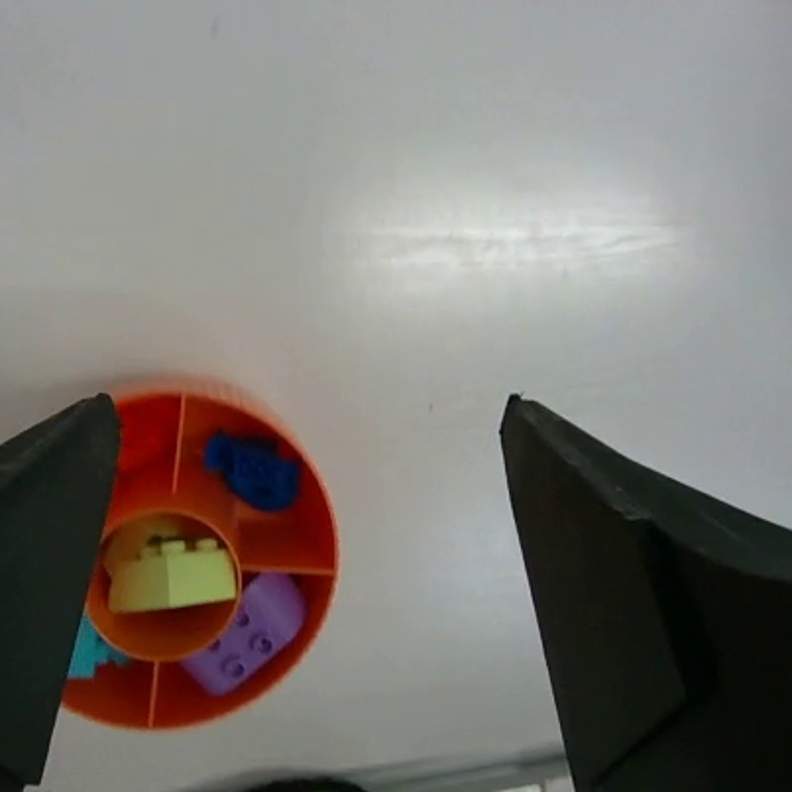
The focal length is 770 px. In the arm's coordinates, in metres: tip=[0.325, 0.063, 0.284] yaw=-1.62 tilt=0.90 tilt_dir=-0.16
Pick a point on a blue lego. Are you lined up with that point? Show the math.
Blue lego: at (262, 478)
Spot straight below the gripper: (263, 365)
Gap right in the image ≈ -0.002 m
Gap up in the image ≈ -0.052 m
Image right, in the arm's axes = (cos(yaw), sin(yaw)) = (cos(-1.62), sin(-1.62)) = (-0.049, -0.999)
Image up, in the arm's axes = (-sin(yaw), cos(yaw)) = (0.999, -0.049)
Move = gap right × image right + gap up × image up = -0.002 × (-0.049, -0.999) + (-0.052) × (0.999, -0.049) = (-0.052, 0.005) m
Target = tip + move = (0.325, 0.063) + (-0.052, 0.005) = (0.273, 0.068) m
Length of the move = √((-0.052)² + 0.005²) = 0.052 m
Lined up (within 0.02 m)? 0.052 ≥ 0.02, so no
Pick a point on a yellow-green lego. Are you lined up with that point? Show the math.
Yellow-green lego: at (173, 574)
Spot straight below the gripper: (263, 365)
Gap right in the image ≈ -0.038 m
Gap up in the image ≈ -0.075 m
Image right, in the arm's axes = (cos(yaw), sin(yaw)) = (cos(-1.62), sin(-1.62)) = (-0.049, -0.999)
Image up, in the arm's axes = (-sin(yaw), cos(yaw)) = (0.999, -0.049)
Move = gap right × image right + gap up × image up = -0.038 × (-0.049, -0.999) + (-0.075) × (0.999, -0.049) = (-0.073, 0.042) m
Target = tip + move = (0.325, 0.063) + (-0.073, 0.042) = (0.252, 0.105) m
Length of the move = √((-0.073)² + 0.042²) = 0.084 m
Lined up (within 0.02 m)? 0.084 ≥ 0.02, so no
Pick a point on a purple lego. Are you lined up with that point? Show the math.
Purple lego: at (266, 623)
Spot straight below the gripper: (263, 365)
Gap right in the image ≈ -0.002 m
Gap up in the image ≈ -0.111 m
Image right, in the arm's axes = (cos(yaw), sin(yaw)) = (cos(-1.62), sin(-1.62)) = (-0.049, -0.999)
Image up, in the arm's axes = (-sin(yaw), cos(yaw)) = (0.999, -0.049)
Move = gap right × image right + gap up × image up = -0.002 × (-0.049, -0.999) + (-0.111) × (0.999, -0.049) = (-0.111, 0.007) m
Target = tip + move = (0.325, 0.063) + (-0.111, 0.007) = (0.214, 0.070) m
Length of the move = √((-0.111)² + 0.007²) = 0.111 m
Lined up (within 0.02 m)? 0.111 ≥ 0.02, so no
